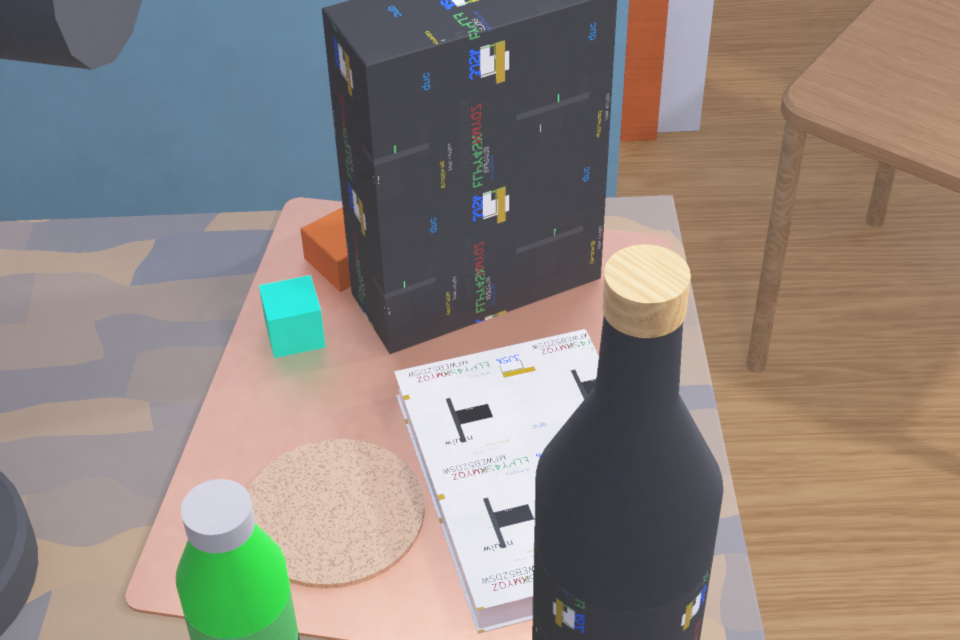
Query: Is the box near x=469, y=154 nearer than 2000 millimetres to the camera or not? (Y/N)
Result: Y.
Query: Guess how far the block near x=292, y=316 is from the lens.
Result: 889 millimetres.
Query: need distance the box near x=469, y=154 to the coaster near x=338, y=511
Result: 212 millimetres.
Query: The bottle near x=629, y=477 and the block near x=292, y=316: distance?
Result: 375 millimetres.
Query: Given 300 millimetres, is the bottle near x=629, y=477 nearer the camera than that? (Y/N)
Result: N.
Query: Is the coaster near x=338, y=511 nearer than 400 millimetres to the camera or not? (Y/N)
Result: N.
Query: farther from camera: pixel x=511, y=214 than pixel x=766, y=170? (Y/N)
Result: N.
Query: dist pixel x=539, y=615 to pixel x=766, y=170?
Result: 1849 millimetres.
